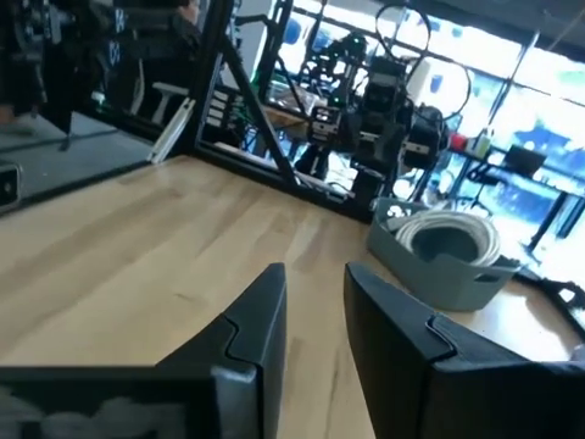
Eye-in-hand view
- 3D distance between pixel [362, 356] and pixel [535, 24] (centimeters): 434.9
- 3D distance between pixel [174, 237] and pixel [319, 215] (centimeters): 31.6
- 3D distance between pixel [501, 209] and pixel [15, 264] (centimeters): 412.9
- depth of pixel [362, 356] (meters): 0.091
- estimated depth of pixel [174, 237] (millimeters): 473
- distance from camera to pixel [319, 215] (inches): 28.5
